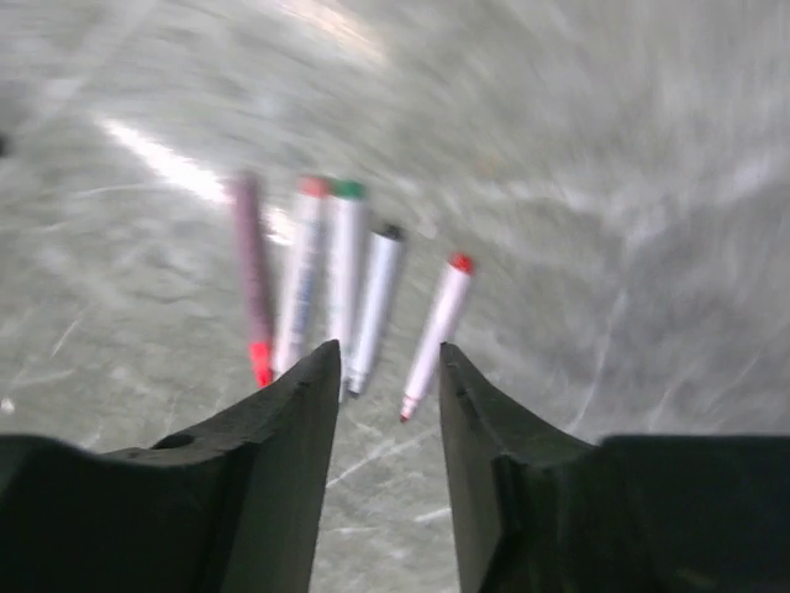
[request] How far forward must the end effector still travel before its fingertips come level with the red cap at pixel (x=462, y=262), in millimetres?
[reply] 66 millimetres or so.
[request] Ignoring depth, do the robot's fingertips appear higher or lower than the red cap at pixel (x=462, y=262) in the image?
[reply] The robot's fingertips are lower in the image.
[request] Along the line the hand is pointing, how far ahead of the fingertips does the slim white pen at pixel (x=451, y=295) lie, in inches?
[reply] 2.2 inches forward.
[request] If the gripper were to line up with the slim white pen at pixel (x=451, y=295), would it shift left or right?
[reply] For the slim white pen at pixel (x=451, y=295), it's right.
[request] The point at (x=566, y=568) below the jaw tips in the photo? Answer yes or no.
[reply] Yes.
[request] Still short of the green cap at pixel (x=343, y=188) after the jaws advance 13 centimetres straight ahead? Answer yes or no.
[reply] no
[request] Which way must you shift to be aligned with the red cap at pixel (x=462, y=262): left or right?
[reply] Easy: right.
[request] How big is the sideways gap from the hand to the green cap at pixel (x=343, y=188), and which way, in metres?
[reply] For the green cap at pixel (x=343, y=188): 0.022 metres left.
